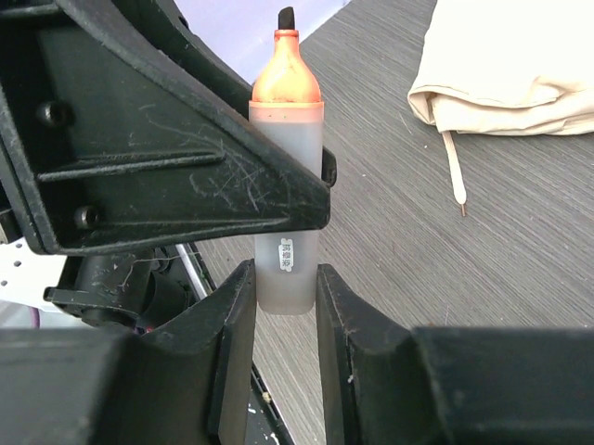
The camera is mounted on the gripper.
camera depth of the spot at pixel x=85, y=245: 106 mm.
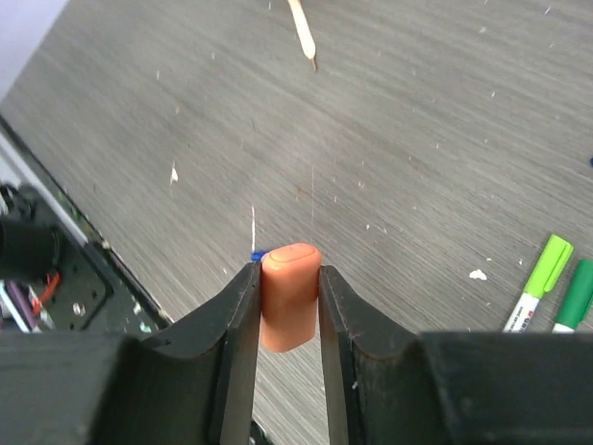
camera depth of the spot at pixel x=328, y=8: 341 mm.
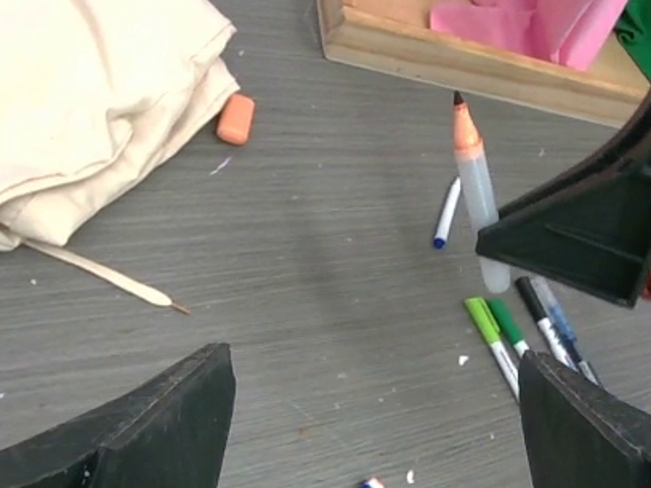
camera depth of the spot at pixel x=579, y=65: 682 mm.
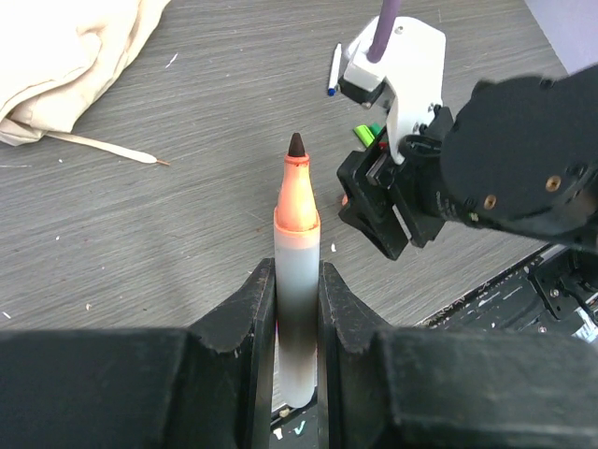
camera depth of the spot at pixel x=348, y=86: 211 mm.
